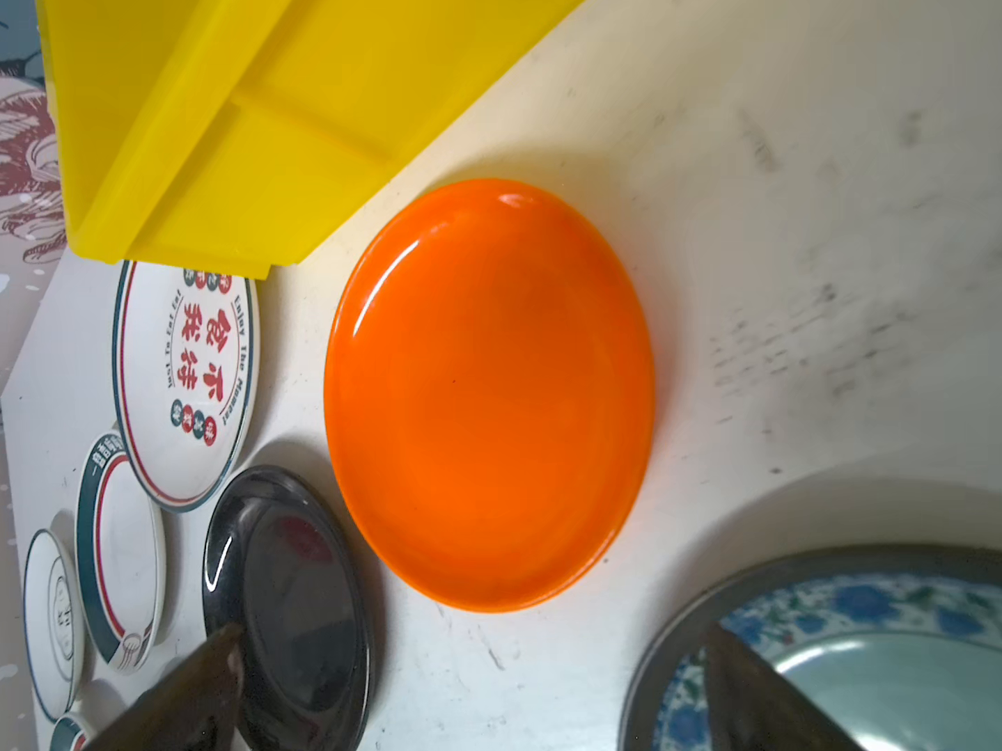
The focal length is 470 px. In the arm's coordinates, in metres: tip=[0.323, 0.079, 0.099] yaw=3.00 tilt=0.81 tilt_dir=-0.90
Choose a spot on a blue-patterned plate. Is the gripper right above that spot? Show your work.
Blue-patterned plate: pixel (984, 681)
Spot straight below the gripper: (598, 565)
Gap right in the image ≈ 0.087 m
Gap up in the image ≈ -0.014 m
Image right, in the arm's axes = (cos(yaw), sin(yaw)) = (cos(3.00), sin(3.00)) = (-0.990, 0.141)
Image up, in the arm's axes = (-sin(yaw), cos(yaw)) = (-0.141, -0.990)
Move = gap right × image right + gap up × image up = 0.087 × (-0.990, 0.141) + (-0.014) × (-0.141, -0.990) = (-0.084, 0.026) m
New position = tip + move = (0.323, 0.079) + (-0.084, 0.026) = (0.239, 0.105) m
Length of the move = √((-0.084)² + 0.026²) = 0.088 m
Lined up (within 0.02 m)? 0.088 ≥ 0.02, so no
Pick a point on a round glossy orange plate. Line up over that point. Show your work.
Round glossy orange plate: pixel (491, 390)
Spot straight below the gripper: (598, 565)
Gap right in the image ≈ -0.047 m
Gap up in the image ≈ 0.054 m
Image right, in the arm's axes = (cos(yaw), sin(yaw)) = (cos(3.00), sin(3.00)) = (-0.990, 0.141)
Image up, in the arm's axes = (-sin(yaw), cos(yaw)) = (-0.141, -0.990)
Move = gap right × image right + gap up × image up = -0.047 × (-0.990, 0.141) + 0.054 × (-0.141, -0.990) = (0.039, -0.060) m
New position = tip + move = (0.323, 0.079) + (0.039, -0.060) = (0.362, 0.019) m
Length of the move = √(0.039² + (-0.060)²) = 0.072 m
Already lined up (within 0.02 m)? 0.072 ≥ 0.02, so no
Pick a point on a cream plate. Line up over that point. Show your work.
Cream plate: pixel (185, 315)
Spot straight below the gripper: (598, 565)
Gap right in the image ≈ -0.306 m
Gap up in the image ≈ 0.111 m
Image right, in the arm's axes = (cos(yaw), sin(yaw)) = (cos(3.00), sin(3.00)) = (-0.990, 0.141)
Image up, in the arm's axes = (-sin(yaw), cos(yaw)) = (-0.141, -0.990)
Move = gap right × image right + gap up × image up = -0.306 × (-0.990, 0.141) + 0.111 × (-0.141, -0.990) = (0.287, -0.153) m
New position = tip + move = (0.323, 0.079) + (0.287, -0.153) = (0.610, -0.074) m
Length of the move = √(0.287² + (-0.153)²) = 0.325 m
Already lined up (within 0.02 m)? 0.325 ≥ 0.02, so no
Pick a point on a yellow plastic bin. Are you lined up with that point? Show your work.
Yellow plastic bin: pixel (246, 98)
Spot straight below the gripper: (598, 565)
Gap right in the image ≈ -0.090 m
Gap up in the image ≈ 0.142 m
Image right, in the arm's axes = (cos(yaw), sin(yaw)) = (cos(3.00), sin(3.00)) = (-0.990, 0.141)
Image up, in the arm's axes = (-sin(yaw), cos(yaw)) = (-0.141, -0.990)
Move = gap right × image right + gap up × image up = -0.090 × (-0.990, 0.141) + 0.142 × (-0.141, -0.990) = (0.069, -0.153) m
New position = tip + move = (0.323, 0.079) + (0.069, -0.153) = (0.392, -0.074) m
Length of the move = √(0.069² + (-0.153)²) = 0.168 m
Lined up (within 0.02 m)? 0.168 ≥ 0.02, so no
